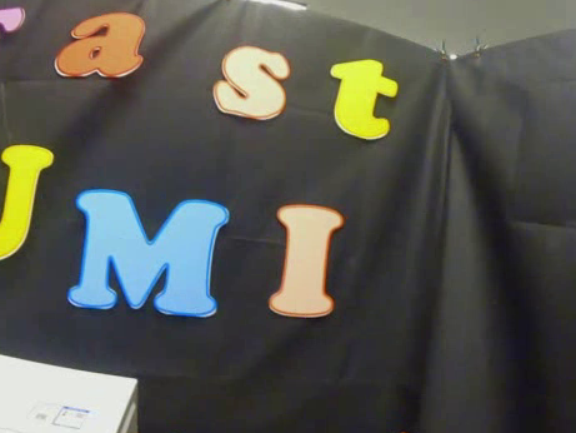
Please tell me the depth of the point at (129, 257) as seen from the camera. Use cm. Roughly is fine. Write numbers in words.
eighty-six centimetres
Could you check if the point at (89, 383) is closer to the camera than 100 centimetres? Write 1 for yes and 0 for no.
1
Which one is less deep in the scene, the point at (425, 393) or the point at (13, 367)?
the point at (13, 367)
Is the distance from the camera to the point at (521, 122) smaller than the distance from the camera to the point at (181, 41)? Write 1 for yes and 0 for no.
1
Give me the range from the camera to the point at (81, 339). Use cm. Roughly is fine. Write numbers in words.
eighty centimetres
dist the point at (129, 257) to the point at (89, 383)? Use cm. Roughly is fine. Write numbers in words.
thirty-five centimetres
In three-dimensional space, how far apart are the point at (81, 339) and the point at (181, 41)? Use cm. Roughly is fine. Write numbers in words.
eighty-eight centimetres
